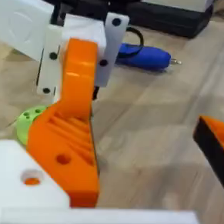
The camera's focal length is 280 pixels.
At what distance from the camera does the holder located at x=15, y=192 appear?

about 5.8 in

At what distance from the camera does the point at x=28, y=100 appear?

about 19.4 in

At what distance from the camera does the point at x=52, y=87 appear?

about 10.6 in

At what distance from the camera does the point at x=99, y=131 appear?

about 17.5 in

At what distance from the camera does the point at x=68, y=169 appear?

about 5.5 in

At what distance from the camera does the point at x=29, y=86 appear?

about 20.9 in

